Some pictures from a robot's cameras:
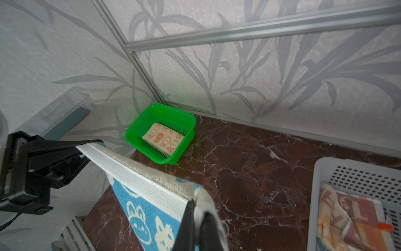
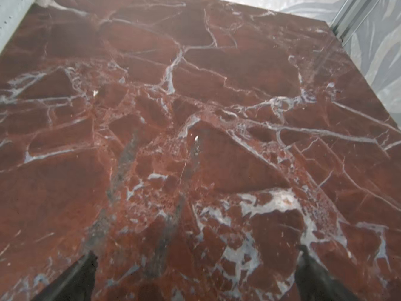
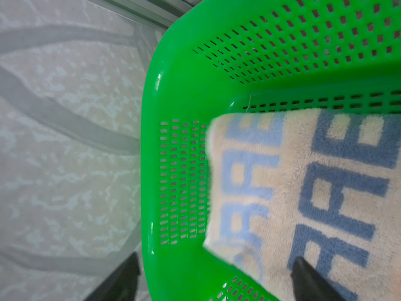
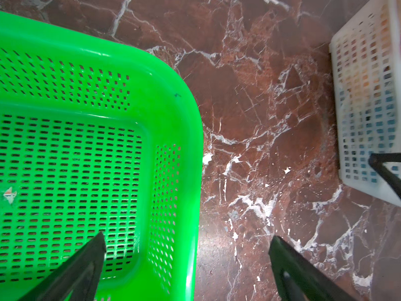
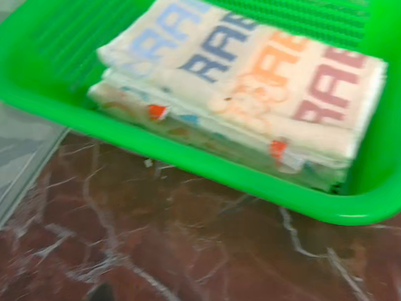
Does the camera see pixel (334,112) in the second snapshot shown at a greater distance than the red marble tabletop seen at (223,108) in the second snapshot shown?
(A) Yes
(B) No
(A)
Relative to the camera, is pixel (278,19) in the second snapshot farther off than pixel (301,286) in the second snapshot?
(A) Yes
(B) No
(A)
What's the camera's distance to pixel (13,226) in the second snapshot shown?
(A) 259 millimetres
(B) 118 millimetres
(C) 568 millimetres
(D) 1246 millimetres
(B)
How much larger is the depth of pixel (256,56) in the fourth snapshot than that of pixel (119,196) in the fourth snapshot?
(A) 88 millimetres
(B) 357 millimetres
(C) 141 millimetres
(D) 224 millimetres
(A)
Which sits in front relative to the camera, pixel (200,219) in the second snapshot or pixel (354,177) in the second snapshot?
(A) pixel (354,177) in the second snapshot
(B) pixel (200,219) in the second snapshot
(B)
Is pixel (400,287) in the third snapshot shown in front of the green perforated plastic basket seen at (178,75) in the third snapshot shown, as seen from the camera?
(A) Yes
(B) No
(A)
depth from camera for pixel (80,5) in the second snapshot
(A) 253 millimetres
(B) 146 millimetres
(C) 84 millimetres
(A)
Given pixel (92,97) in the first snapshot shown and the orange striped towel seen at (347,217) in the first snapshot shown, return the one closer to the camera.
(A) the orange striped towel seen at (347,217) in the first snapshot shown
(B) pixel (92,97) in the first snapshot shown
(A)
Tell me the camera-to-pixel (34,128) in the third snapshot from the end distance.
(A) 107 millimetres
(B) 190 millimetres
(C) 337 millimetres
(B)
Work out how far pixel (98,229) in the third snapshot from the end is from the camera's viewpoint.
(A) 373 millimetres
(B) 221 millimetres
(B)
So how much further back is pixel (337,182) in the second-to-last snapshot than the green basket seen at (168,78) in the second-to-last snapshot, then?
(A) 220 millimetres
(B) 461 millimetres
(A)
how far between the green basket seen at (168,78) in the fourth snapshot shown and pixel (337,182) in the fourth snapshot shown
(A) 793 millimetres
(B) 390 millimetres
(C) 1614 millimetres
(B)
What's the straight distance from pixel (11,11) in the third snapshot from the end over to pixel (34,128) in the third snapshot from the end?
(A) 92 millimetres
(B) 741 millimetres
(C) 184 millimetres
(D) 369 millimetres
(A)
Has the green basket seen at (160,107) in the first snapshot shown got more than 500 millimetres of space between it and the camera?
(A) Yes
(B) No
(A)
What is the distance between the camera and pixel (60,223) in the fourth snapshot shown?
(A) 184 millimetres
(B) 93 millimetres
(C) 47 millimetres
(A)
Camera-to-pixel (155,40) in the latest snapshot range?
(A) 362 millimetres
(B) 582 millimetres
(A)
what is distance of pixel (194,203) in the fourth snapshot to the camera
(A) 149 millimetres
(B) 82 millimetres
(A)
